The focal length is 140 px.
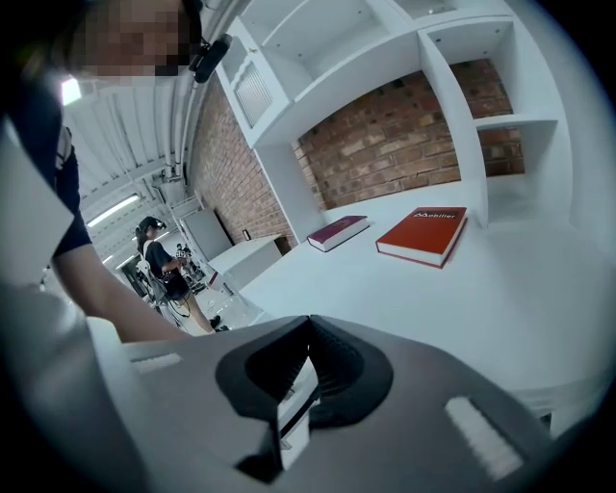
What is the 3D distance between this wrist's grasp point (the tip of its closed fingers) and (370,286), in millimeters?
220

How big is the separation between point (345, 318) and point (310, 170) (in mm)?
789

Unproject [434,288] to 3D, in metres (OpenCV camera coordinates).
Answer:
(0.215, 0.076, 0.200)

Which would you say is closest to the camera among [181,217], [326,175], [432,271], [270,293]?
[432,271]

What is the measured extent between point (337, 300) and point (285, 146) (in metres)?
0.75

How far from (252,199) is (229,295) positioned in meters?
1.80

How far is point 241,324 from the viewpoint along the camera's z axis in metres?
1.52

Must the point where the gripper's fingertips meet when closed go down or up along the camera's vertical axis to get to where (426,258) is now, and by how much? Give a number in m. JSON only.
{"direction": "up", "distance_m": 0.024}

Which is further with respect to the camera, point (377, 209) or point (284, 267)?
point (377, 209)

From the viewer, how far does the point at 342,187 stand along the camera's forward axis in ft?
2.41

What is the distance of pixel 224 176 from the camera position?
56.73 inches

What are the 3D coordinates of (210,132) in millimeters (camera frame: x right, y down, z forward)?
(-1101, -1236, 1183)

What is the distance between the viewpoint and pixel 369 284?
287 millimetres

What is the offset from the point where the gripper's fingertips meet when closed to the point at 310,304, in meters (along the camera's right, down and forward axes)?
(0.008, 0.082, 0.204)

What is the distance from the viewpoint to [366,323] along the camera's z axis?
0.702 feet

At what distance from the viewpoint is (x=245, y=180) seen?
1226mm

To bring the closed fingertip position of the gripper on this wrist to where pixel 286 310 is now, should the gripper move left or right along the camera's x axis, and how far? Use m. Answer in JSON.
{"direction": "left", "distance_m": 0.048}

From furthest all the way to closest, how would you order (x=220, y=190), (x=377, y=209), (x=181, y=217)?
(x=181, y=217)
(x=220, y=190)
(x=377, y=209)

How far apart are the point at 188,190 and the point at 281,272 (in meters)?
4.05

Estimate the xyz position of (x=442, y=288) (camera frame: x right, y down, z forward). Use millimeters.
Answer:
(224, 75, 191)

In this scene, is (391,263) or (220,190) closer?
(391,263)

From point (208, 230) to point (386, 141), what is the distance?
2492 mm

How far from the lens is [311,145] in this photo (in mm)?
702

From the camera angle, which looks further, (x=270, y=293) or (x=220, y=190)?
(x=220, y=190)

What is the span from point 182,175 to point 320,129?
10.597ft

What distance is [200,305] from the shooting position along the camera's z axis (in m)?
2.37

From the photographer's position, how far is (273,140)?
0.56 meters
